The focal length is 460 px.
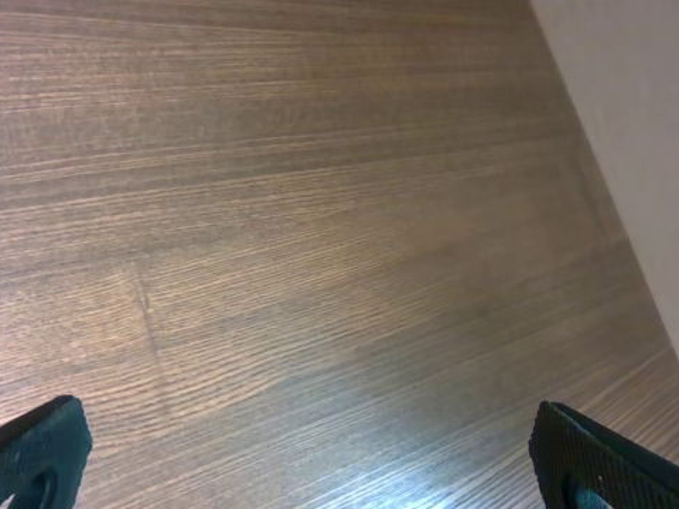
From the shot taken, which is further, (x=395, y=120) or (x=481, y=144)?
(x=481, y=144)

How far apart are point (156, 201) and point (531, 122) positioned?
0.39 m

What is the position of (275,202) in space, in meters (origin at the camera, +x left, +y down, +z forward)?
(0.046, -0.037, 0.325)

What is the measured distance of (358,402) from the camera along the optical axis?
1.049 ft

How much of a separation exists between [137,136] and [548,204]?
14.95 inches

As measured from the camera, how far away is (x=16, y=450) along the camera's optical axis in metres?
0.07

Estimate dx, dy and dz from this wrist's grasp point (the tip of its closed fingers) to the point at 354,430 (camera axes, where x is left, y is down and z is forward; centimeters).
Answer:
(-1.6, 8.5, 21.9)

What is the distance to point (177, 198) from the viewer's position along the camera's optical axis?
0.29m

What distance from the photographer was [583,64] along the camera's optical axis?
0.51 meters

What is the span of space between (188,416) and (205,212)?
128mm

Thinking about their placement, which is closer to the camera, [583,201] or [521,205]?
[521,205]

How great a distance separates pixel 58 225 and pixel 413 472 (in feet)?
0.93

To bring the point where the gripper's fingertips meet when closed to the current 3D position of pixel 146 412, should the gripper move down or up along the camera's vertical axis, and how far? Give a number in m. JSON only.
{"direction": "down", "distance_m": 0.056}

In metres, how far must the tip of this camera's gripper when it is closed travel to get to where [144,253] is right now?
0.22

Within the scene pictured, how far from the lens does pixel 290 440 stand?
292 mm

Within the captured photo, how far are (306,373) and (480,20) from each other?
0.41 m

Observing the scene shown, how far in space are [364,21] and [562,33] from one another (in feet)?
0.83

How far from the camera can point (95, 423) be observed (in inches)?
9.56

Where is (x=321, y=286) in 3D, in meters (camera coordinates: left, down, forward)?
(0.013, 0.023, 0.328)

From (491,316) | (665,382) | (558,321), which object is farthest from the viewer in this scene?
(665,382)

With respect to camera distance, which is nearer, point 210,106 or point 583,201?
point 210,106

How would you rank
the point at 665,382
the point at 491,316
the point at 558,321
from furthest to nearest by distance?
1. the point at 665,382
2. the point at 558,321
3. the point at 491,316

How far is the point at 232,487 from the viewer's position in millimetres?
269

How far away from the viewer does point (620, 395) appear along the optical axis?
0.45 meters

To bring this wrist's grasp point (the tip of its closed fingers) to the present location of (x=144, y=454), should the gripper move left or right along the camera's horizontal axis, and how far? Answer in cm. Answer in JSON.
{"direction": "left", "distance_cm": 10.3}

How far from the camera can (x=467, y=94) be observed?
0.45m

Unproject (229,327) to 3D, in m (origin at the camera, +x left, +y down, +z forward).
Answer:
(0.070, 0.047, 0.290)
